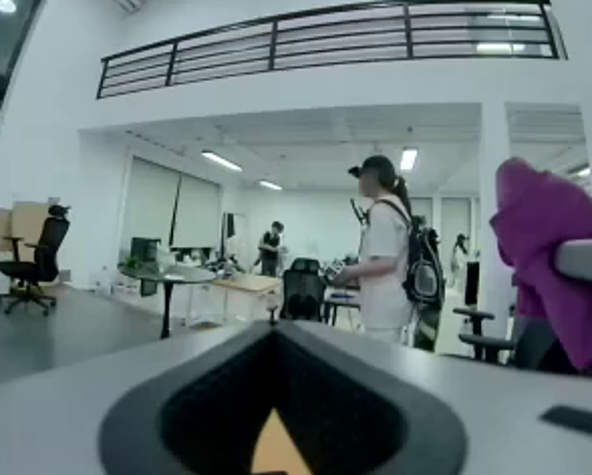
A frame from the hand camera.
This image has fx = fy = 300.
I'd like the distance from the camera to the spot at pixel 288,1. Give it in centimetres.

308.1 centimetres.

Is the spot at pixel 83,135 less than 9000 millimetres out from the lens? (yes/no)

Yes.

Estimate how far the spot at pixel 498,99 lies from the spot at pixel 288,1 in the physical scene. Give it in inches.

107.7 inches.

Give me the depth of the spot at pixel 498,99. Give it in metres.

2.252 metres.

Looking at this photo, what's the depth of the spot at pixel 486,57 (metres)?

2.265 metres.

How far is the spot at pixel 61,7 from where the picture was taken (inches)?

114.7 inches.

